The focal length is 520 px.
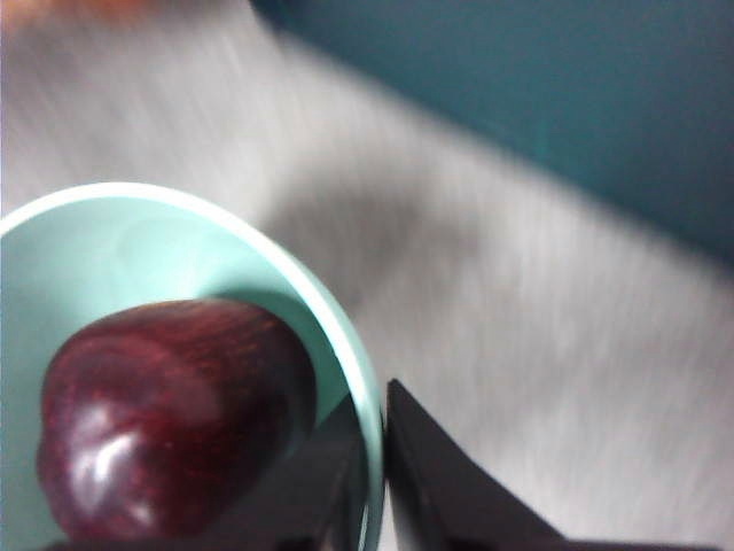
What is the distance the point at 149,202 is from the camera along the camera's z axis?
11.8 centimetres

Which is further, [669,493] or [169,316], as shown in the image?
[669,493]

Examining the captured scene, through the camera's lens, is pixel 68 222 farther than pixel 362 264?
No

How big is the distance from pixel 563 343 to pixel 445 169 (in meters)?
0.071

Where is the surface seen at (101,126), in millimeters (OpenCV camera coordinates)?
(-116, -62, 219)

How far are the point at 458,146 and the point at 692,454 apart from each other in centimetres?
12.1

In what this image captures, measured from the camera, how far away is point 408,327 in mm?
180

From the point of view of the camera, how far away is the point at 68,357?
0.338 ft

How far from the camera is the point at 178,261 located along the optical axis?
0.138 meters

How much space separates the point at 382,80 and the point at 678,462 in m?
0.156

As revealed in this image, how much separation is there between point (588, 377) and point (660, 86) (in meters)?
0.094

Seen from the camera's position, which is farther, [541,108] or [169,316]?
[541,108]

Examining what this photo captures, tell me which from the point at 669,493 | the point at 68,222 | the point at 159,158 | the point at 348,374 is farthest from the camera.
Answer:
the point at 159,158

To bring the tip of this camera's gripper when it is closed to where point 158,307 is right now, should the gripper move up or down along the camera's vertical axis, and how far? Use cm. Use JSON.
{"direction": "up", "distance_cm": 2.2}

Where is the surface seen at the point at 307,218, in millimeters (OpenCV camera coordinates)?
(-26, -21, 193)

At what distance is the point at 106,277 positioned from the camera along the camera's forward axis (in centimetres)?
13.7

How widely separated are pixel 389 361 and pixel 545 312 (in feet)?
0.180

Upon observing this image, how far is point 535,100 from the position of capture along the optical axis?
0.563 ft

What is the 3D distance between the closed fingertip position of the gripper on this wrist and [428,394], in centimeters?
5.7

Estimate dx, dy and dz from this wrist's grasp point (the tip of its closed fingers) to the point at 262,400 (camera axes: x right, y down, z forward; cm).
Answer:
(-2.5, -0.3, -1.3)

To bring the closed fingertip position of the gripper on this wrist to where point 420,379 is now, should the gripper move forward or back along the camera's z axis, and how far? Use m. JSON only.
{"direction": "forward", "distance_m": 0.055}

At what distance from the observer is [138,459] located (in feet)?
0.298

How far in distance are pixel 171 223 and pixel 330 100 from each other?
0.090 m

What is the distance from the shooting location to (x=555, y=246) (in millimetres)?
170

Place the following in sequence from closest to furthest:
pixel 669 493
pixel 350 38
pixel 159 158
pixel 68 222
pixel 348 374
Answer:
pixel 348 374, pixel 68 222, pixel 669 493, pixel 350 38, pixel 159 158

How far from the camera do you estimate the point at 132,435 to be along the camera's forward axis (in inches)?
3.62

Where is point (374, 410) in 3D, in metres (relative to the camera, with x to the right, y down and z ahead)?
(0.000, 0.025, 0.096)
